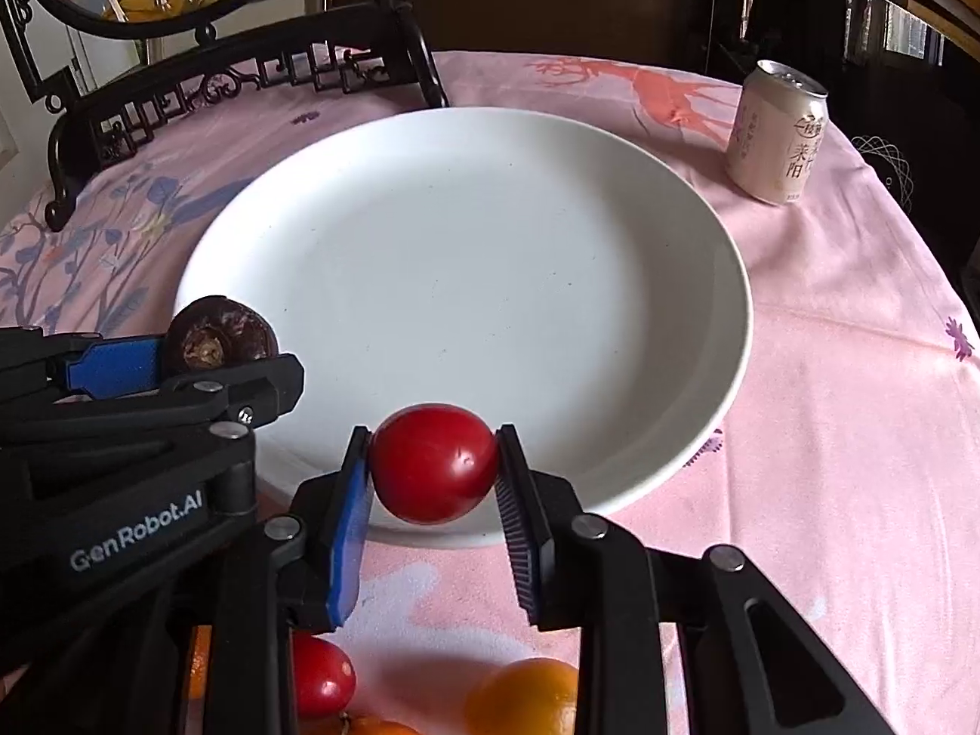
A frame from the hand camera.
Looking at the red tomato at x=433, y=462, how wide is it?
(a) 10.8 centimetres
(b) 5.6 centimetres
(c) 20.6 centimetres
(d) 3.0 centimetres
d
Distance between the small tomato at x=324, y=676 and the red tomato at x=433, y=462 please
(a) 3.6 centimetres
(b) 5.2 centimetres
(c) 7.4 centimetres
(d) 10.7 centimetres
c
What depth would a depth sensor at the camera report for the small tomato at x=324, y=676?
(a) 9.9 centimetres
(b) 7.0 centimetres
a
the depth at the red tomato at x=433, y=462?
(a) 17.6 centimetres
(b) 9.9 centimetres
b
